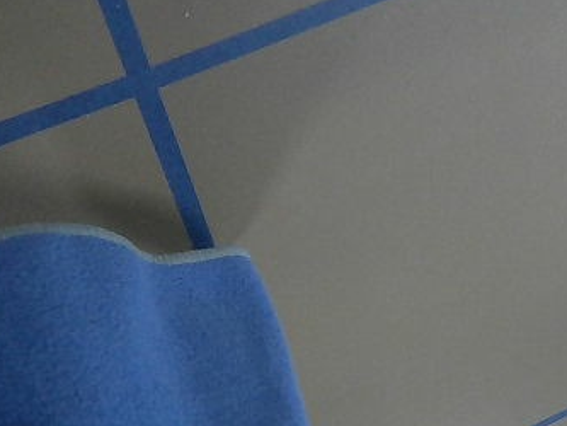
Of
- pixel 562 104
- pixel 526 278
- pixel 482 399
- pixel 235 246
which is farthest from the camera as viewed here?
pixel 482 399

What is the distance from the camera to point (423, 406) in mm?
534

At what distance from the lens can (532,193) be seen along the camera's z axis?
448 mm

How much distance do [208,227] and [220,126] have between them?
2.12 inches

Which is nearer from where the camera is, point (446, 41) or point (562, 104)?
point (446, 41)

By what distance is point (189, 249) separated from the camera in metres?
0.38

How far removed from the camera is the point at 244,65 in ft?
1.10

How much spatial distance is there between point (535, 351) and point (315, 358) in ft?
0.58

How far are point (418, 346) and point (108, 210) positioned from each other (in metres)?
0.23

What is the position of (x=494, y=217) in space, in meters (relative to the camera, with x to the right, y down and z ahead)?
(0.120, 0.002, 0.448)

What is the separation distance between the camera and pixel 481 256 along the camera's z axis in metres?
0.46

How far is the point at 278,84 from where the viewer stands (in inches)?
13.65

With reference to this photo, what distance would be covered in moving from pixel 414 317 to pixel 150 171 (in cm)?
20.3

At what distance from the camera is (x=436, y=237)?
44.1 centimetres

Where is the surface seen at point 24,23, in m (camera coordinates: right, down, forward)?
(-0.094, -0.069, 0.293)

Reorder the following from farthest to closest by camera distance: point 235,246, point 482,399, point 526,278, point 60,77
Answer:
1. point 482,399
2. point 526,278
3. point 235,246
4. point 60,77

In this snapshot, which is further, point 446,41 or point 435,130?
point 435,130

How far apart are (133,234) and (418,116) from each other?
14.7cm

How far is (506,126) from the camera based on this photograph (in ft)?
1.35

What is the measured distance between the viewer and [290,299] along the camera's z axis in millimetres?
426

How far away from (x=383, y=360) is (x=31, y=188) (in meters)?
0.25

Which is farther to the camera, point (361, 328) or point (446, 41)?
point (361, 328)

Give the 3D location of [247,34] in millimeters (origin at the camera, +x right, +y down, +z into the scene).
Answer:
(-15, -73, 328)
